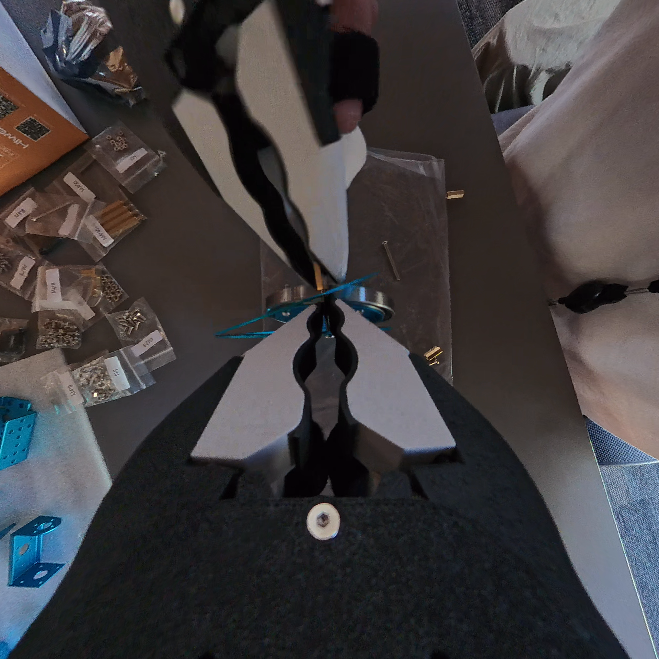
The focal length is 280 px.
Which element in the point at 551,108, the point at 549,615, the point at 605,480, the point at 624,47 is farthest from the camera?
the point at 605,480

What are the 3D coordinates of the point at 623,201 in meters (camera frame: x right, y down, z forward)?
(0.204, -0.089, 0.192)

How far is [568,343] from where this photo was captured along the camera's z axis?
26.9cm

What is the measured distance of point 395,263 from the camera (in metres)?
0.259

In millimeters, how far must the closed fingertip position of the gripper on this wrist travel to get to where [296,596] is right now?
124

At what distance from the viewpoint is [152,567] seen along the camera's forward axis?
0.044 meters

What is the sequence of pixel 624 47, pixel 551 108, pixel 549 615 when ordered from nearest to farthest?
pixel 549 615
pixel 624 47
pixel 551 108

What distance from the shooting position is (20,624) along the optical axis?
9.74 inches

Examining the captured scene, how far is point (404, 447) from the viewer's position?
0.217ft

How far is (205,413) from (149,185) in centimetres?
27.0

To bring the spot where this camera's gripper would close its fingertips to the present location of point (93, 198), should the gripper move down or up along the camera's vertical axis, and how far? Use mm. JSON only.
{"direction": "up", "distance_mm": 103}

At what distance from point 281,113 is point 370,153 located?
0.611ft

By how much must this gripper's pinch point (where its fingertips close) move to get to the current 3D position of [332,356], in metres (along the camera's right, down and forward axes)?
(0.003, 0.040, 0.105)

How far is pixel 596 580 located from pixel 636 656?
3.28 inches

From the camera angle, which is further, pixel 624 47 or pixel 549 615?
pixel 624 47

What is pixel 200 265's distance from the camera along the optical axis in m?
0.255

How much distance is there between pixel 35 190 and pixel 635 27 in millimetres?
474

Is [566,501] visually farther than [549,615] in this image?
Yes

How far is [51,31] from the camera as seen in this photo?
0.717 feet

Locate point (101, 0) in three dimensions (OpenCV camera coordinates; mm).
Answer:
(-86, -124, 104)

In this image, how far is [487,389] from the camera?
26.2cm

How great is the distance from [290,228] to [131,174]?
0.680 feet

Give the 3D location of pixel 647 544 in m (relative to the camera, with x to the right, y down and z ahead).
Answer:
(1.190, 0.805, 1.033)

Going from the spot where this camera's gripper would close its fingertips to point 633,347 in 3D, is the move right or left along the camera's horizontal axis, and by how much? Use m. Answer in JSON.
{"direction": "right", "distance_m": 0.238}

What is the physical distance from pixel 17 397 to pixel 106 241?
161mm

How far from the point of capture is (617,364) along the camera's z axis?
9.02 inches
